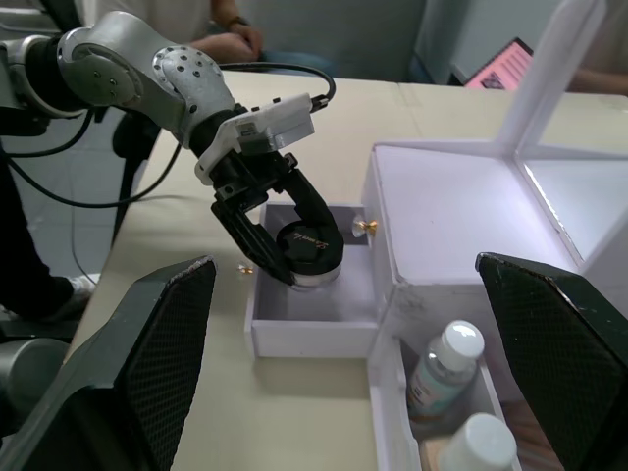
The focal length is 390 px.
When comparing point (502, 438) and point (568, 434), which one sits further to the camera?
point (502, 438)

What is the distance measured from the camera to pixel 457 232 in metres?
0.250

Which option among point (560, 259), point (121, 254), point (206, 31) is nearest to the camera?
point (560, 259)

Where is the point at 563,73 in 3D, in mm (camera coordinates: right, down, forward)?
(194, -126, 300)

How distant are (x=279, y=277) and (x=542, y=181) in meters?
0.215

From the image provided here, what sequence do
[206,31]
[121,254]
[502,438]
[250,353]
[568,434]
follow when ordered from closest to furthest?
1. [568,434]
2. [502,438]
3. [250,353]
4. [121,254]
5. [206,31]

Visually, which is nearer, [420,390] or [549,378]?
[549,378]

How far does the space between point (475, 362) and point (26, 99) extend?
1.247ft

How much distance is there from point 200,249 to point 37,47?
20.6 centimetres

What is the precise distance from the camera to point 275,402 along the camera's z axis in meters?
0.280

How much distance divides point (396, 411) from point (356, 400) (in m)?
0.051

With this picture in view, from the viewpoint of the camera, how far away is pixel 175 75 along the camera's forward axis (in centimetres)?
28.0

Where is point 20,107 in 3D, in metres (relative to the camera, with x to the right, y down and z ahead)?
(-0.240, -0.102, 0.308)

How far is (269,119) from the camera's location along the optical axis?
9.68 inches

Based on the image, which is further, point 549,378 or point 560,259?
point 560,259

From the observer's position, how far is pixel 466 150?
0.321 m

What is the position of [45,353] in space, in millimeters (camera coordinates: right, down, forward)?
(-288, 128, 405)

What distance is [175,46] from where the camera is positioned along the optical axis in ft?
0.962

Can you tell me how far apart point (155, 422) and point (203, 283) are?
3.4 cm

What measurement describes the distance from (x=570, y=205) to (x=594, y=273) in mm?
66

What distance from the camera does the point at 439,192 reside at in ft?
0.927

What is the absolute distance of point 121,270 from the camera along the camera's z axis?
354mm

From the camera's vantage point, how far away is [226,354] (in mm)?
300
